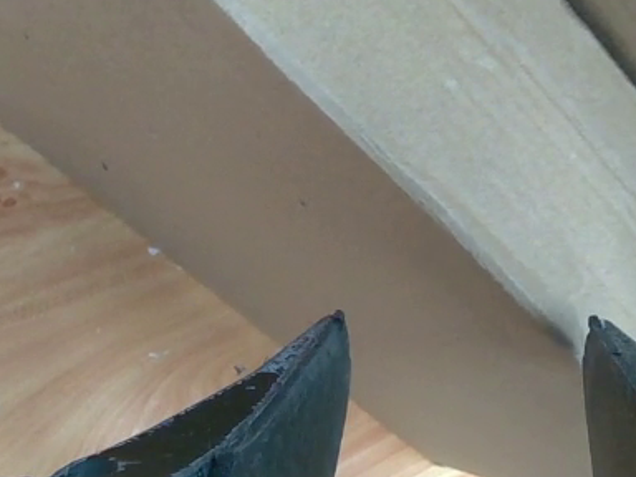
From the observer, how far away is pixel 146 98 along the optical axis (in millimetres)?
179

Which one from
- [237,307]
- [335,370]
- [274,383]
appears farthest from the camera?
[237,307]

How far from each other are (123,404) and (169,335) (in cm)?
3.0

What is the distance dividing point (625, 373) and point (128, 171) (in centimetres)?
17.4

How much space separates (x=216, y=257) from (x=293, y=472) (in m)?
0.161

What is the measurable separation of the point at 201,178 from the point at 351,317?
0.060m

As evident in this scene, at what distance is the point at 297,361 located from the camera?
115 millimetres

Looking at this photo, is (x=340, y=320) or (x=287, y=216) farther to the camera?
(x=287, y=216)

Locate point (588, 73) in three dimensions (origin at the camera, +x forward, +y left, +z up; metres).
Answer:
(0.148, -0.059, 0.036)

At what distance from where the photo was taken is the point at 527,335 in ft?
0.500

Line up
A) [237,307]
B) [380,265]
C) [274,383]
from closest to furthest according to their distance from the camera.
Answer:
[274,383], [380,265], [237,307]

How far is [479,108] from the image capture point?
5.53 inches

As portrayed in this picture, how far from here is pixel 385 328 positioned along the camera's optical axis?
0.684 ft

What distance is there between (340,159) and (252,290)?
12.7cm

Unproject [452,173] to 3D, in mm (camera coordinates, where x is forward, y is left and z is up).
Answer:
(138, -26, 13)

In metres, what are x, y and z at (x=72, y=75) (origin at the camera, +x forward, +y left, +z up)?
(0.196, 0.060, 0.041)

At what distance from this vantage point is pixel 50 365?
27.4cm

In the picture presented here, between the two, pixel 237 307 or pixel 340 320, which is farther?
pixel 237 307

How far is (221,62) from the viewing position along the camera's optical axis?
141 millimetres

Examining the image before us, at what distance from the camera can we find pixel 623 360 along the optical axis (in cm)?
10.8

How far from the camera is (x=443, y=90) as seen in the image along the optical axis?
0.138m

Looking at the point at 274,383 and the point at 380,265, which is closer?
the point at 274,383

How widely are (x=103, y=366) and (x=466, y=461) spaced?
0.142m
